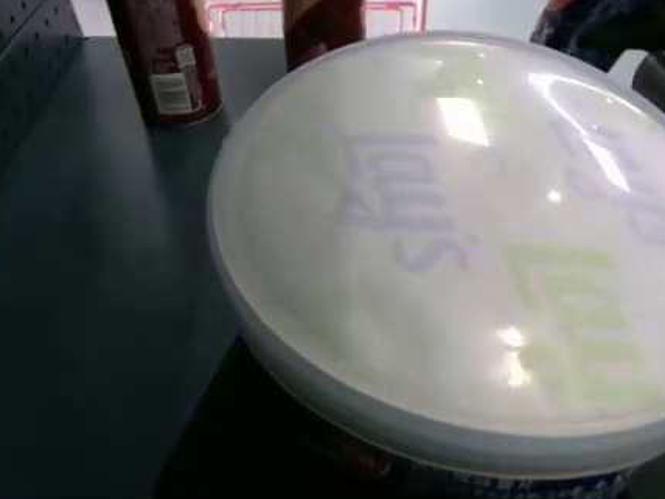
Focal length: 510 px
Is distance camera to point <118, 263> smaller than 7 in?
No
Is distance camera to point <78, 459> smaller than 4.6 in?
No
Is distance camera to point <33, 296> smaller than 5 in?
No
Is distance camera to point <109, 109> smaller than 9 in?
No
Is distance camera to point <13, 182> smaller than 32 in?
Yes
